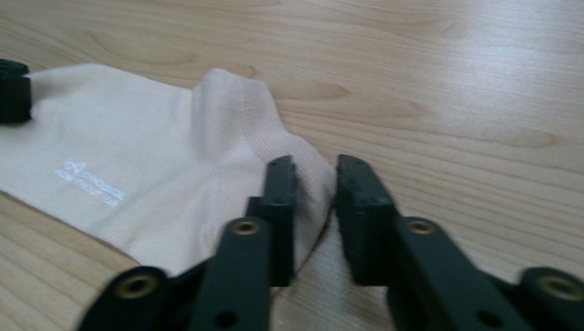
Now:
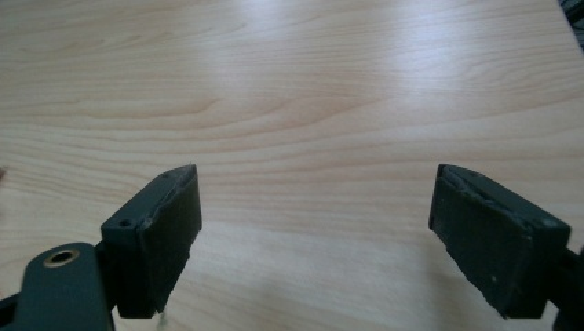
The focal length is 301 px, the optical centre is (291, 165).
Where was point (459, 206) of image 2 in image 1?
on the gripper
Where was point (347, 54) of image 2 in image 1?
out of view
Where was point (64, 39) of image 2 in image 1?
[164, 35]
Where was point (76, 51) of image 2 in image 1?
[196, 80]
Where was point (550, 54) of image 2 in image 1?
out of view
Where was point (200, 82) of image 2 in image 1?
out of view
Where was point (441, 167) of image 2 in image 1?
on the gripper
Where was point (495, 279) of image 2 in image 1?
on the gripper
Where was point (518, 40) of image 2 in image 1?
out of view
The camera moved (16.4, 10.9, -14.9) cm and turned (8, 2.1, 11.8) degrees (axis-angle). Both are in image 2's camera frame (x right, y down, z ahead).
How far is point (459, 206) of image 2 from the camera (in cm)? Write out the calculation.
Match in image 1: it moves with the camera, so can't triangulate
Depth ~ 8.1 cm
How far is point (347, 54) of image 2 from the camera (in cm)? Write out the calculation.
Match in image 1: out of view, so can't triangulate
Depth ~ 19.6 cm
